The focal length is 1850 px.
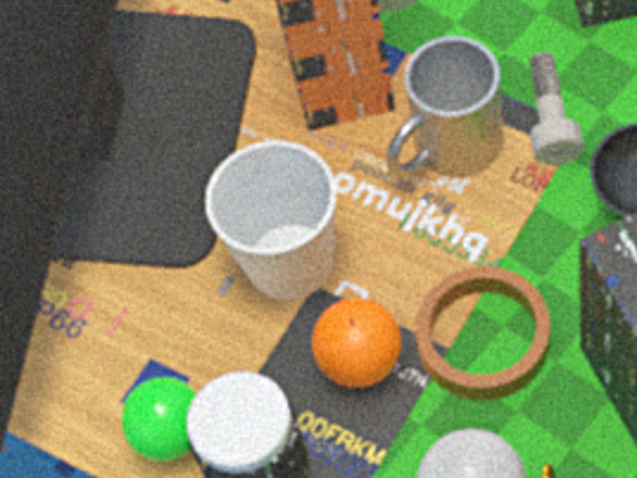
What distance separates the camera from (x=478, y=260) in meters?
1.350

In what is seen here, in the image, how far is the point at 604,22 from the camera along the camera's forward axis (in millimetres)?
1437

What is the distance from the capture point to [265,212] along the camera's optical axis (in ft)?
4.466

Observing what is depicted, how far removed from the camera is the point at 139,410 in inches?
49.87

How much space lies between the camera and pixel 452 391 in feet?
4.251

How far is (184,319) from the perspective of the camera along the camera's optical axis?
1.357 meters

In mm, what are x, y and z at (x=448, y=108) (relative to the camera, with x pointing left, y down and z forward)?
(-98, -100, 1411)

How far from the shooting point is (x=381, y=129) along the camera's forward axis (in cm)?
141.4

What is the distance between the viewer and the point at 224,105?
143.0cm

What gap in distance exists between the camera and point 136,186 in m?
1.405
